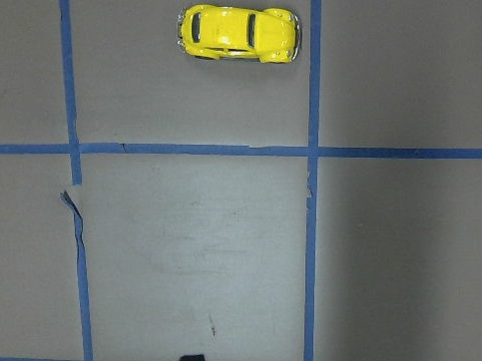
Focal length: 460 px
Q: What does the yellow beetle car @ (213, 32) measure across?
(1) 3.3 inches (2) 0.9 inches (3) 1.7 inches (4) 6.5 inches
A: (3)
